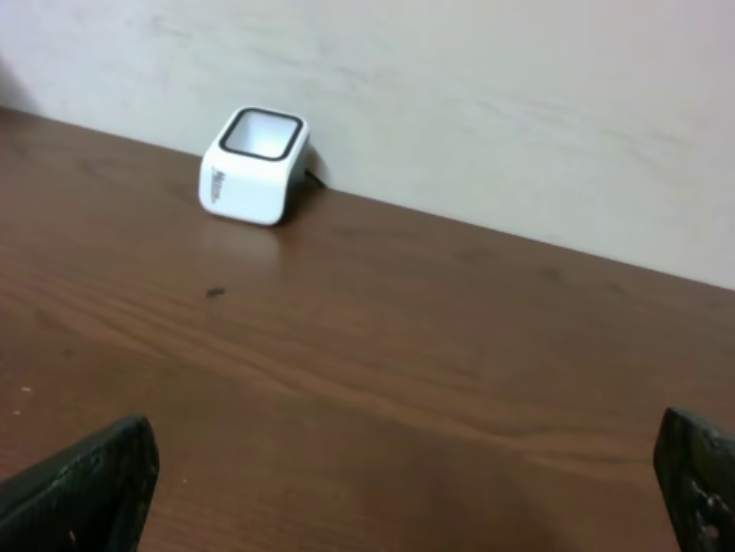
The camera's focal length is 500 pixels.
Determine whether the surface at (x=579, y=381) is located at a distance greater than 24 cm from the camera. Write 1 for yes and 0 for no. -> 1
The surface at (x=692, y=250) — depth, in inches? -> 22 in.
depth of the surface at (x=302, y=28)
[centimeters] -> 55 cm.
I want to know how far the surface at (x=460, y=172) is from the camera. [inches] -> 23 in.
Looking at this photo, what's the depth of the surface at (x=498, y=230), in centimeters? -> 60 cm.
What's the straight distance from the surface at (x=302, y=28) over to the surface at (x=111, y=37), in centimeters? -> 24 cm.
